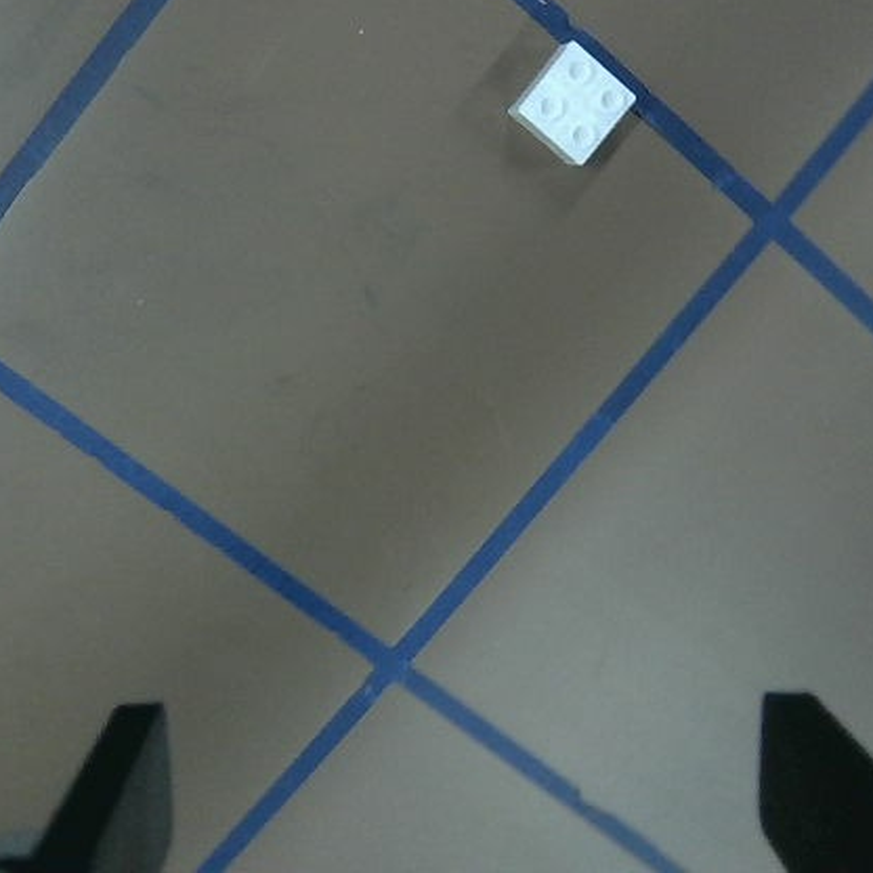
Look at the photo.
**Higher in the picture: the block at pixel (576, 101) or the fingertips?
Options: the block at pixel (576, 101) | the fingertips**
the block at pixel (576, 101)

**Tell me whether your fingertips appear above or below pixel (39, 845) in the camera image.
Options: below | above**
above

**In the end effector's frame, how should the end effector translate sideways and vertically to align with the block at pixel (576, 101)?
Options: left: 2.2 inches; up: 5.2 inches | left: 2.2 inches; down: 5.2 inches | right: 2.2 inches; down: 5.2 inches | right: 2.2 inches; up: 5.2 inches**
right: 2.2 inches; up: 5.2 inches

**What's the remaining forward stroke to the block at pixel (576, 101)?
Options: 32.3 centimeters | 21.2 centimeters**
21.2 centimeters

